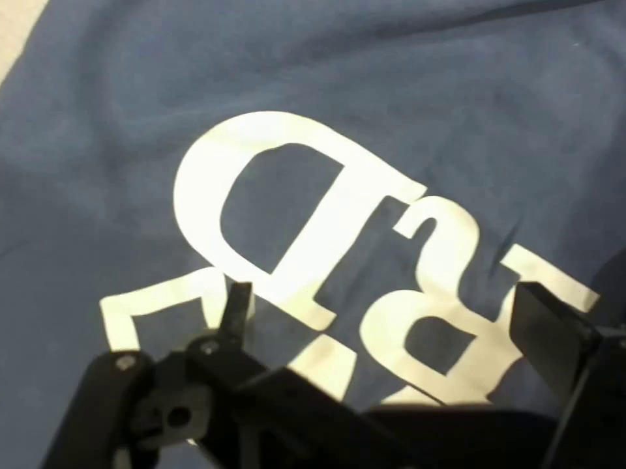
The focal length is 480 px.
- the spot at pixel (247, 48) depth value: 26 cm
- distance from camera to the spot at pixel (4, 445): 29 cm
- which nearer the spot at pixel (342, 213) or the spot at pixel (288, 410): the spot at pixel (288, 410)
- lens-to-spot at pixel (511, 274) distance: 29 cm
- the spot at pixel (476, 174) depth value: 28 cm
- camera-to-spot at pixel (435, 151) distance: 27 cm
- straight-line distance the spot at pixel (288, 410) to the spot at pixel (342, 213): 20 cm
